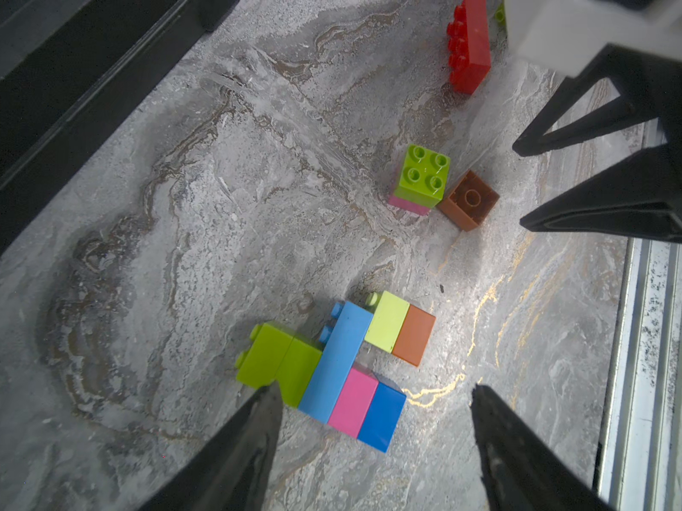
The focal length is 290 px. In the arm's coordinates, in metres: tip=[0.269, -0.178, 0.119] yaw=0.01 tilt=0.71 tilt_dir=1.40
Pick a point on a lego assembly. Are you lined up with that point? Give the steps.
Lego assembly: at (341, 368)
Where the gripper would land if lowered straight down: (356, 362)
Gap right in the image ≈ -0.009 m
Gap up in the image ≈ -0.002 m
Image right, in the arm's axes = (cos(yaw), sin(yaw)) = (cos(0.01), sin(0.01)) = (1.000, 0.010)
Image up, in the arm's axes = (-sin(yaw), cos(yaw)) = (-0.010, 1.000)
Move = gap right × image right + gap up × image up = -0.009 × (1.000, 0.010) + (-0.002) × (-0.010, 1.000) = (-0.009, -0.002) m
Goal = tip + move = (0.269, -0.178) + (-0.009, -0.002) = (0.260, -0.180) m
Length of the move = √((-0.009)² + (-0.002)²) = 0.009 m
Lined up (within 0.02 m)? 0.009 < 0.02, so yes
